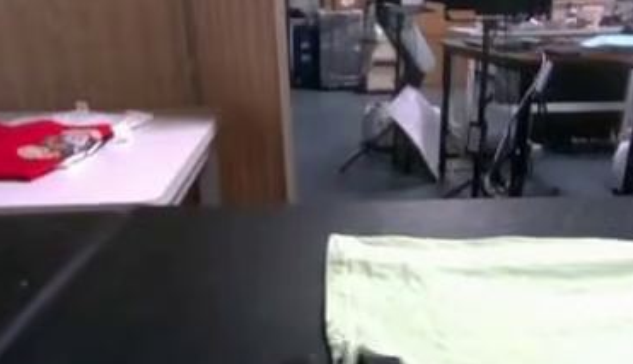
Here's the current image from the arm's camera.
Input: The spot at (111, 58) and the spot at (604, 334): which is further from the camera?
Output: spot at (111, 58)
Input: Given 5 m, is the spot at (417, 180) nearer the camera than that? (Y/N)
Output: Y
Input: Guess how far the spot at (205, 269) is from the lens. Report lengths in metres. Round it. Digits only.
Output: 0.4
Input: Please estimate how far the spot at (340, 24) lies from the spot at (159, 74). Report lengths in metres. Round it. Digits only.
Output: 4.9
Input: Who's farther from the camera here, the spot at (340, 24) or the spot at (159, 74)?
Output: spot at (340, 24)
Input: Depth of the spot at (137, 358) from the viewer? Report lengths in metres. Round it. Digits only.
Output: 0.3
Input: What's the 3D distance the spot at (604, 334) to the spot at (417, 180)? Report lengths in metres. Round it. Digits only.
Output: 2.9
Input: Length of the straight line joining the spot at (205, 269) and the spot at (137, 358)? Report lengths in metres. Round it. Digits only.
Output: 0.1
